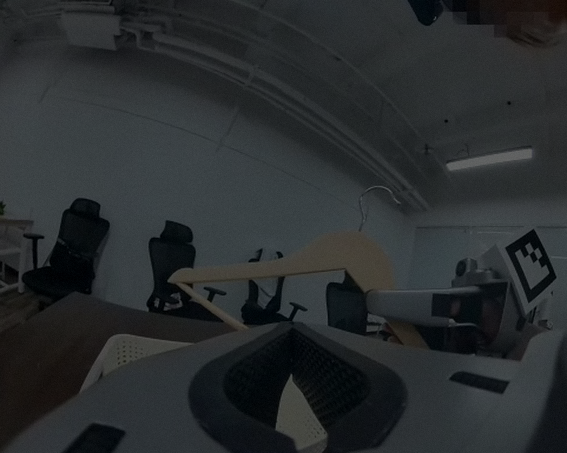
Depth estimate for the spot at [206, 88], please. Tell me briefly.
Somewhere near 1.88m.
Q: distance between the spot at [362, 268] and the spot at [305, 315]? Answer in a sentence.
It's about 2.36m.
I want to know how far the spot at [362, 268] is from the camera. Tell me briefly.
Maybe 0.18m.
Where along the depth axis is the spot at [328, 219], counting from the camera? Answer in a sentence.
The camera is 2.54m from the spot at [328, 219].
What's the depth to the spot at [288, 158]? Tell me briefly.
Depth: 2.33m.
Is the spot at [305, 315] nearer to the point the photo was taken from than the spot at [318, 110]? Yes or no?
no
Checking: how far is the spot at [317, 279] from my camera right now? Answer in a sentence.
The spot at [317, 279] sits about 2.35m away.
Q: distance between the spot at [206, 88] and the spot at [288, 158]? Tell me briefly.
Around 1.41m, point to point.
